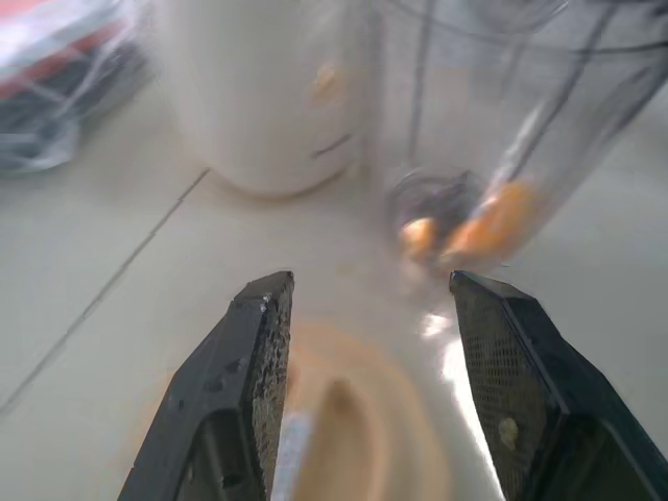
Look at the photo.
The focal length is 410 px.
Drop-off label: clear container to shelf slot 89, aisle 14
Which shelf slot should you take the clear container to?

Slot 89

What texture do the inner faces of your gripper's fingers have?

They have a fine, grid-like bumpy texture.

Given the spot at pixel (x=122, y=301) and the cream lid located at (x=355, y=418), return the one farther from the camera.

The spot at pixel (x=122, y=301).

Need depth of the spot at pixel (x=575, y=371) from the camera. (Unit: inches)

2.5 inches.

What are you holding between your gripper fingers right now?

Nothing

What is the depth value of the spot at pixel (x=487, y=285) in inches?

3.3 inches.

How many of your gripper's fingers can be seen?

Two of the gripper's fingers can be seen.

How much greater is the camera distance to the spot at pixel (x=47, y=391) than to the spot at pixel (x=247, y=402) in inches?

6.4 inches.

